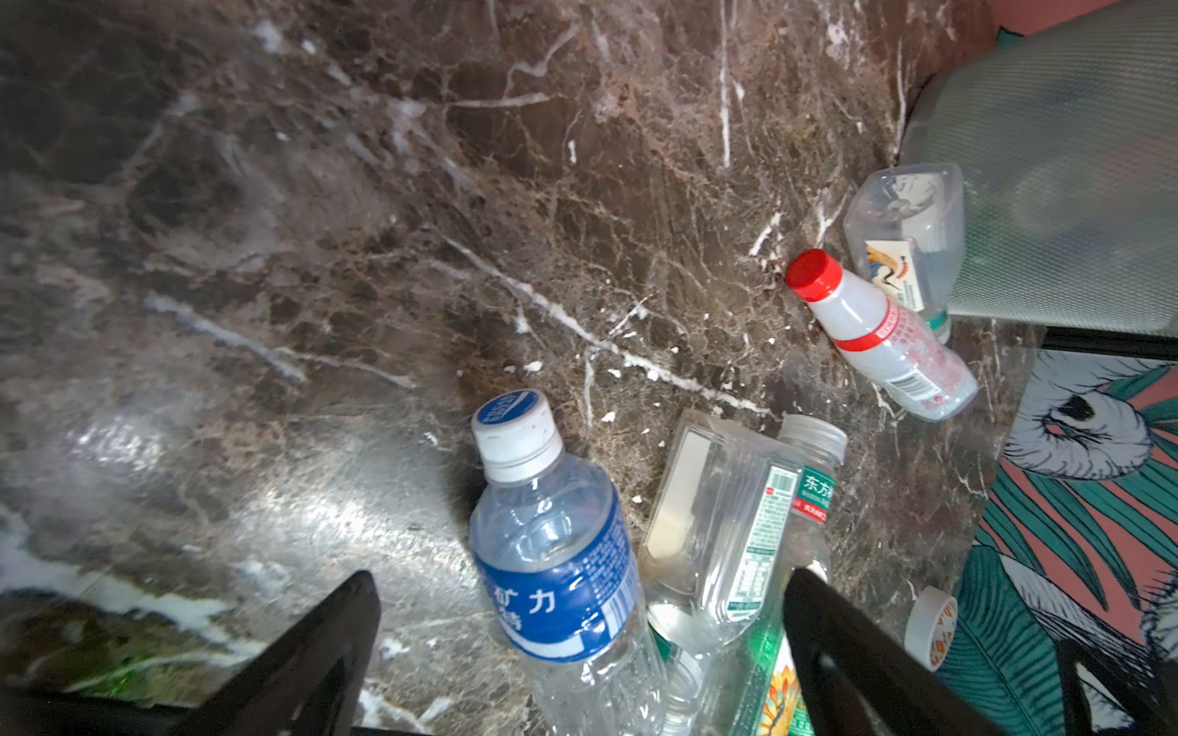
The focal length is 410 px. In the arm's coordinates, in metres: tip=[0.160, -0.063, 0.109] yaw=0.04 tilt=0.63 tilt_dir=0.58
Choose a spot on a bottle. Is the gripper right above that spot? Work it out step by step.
Bottle: at (550, 543)
Going straight down, the gripper lands at: (445, 447)
Offset right in the picture ≈ 0.020 m
Offset up in the picture ≈ -0.020 m
Picture right, in the arm's axes = (cos(yaw), sin(yaw)) = (cos(0.04), sin(0.04)) = (0.999, 0.040)
Picture up, in the arm's axes = (-sin(yaw), cos(yaw)) = (-0.040, 0.999)
Move = offset right * picture right + offset up * picture up = 0.020 * (0.999, 0.040) + (-0.020) * (-0.040, 0.999) = (0.021, -0.019) m
New position = tip + move = (0.160, -0.063) + (0.021, -0.019) = (0.181, -0.082) m
Distance to move = sqrt(0.021^2 + (-0.019)^2) = 0.028 m
Lined up (within 0.02 m)? 0.028 >= 0.02, so no
